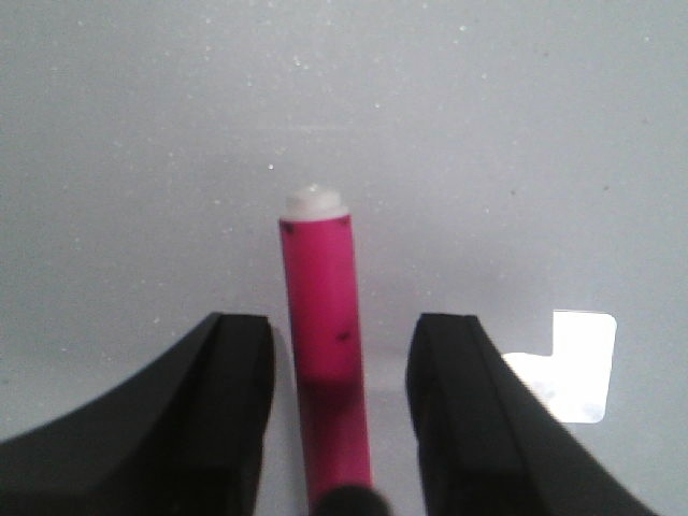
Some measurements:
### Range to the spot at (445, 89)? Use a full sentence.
From where the picture was taken, the spot at (445, 89) is about 12.0 cm away.

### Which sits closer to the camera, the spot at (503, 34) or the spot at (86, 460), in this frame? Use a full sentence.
Depth-wise, of the spot at (503, 34) and the spot at (86, 460), the nearer is the spot at (86, 460).

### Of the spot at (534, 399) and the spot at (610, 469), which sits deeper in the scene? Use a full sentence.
Looking at the spot at (534, 399) and the spot at (610, 469), the one further back is the spot at (610, 469).

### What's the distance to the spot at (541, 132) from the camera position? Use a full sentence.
The picture puts the spot at (541, 132) at a depth of 12.2 cm.

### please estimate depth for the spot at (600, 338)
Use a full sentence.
The spot at (600, 338) is at a depth of 12.9 cm.

